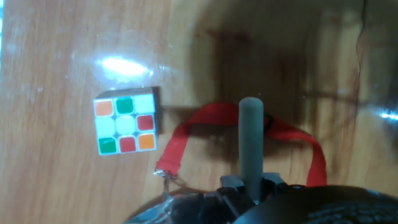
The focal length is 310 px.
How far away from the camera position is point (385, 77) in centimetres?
37.3

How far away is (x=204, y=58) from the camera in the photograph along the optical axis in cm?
34.3

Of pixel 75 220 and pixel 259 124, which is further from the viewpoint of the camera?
pixel 75 220

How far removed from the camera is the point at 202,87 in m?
0.349

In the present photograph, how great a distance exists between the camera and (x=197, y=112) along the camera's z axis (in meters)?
0.345

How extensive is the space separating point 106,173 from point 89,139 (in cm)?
4.4

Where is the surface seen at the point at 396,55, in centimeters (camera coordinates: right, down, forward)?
(23.3, -6.7, 37.0)

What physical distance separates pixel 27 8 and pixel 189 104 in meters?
0.193

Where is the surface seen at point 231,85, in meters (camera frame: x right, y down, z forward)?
(0.037, -0.030, 0.352)

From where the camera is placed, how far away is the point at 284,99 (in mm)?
363

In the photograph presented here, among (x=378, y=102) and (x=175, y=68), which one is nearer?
(x=175, y=68)

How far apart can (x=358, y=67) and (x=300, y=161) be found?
5.07 inches

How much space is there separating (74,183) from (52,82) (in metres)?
0.116

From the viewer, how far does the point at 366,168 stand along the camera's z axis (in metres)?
0.392

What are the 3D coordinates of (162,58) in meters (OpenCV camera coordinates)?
(-0.040, -0.059, 0.338)

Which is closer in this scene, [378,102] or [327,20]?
[327,20]

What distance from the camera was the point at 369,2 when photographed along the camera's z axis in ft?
1.164

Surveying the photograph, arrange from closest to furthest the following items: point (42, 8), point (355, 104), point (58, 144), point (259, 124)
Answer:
point (259, 124), point (42, 8), point (58, 144), point (355, 104)

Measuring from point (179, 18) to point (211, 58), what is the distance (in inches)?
2.17

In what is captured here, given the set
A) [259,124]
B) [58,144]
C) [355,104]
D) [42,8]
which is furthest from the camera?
[355,104]

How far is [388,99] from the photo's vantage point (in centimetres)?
37.9

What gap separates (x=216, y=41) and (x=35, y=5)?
0.620 ft

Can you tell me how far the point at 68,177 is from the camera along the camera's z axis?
349 millimetres
